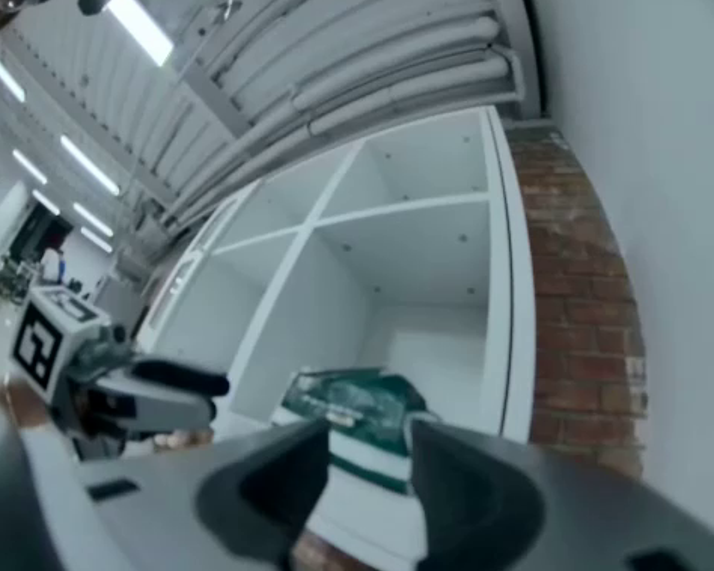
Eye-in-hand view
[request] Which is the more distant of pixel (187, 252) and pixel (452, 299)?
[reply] The farther one is pixel (187, 252).
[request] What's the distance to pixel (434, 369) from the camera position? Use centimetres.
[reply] About 37.9 cm from the camera.
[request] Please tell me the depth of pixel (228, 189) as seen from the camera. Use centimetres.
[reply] Its depth is about 174.7 cm.
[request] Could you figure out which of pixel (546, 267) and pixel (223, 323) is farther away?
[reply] Pixel (223, 323) sits farther back.
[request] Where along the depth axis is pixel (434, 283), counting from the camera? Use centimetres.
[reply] Somewhere near 38.7 cm.
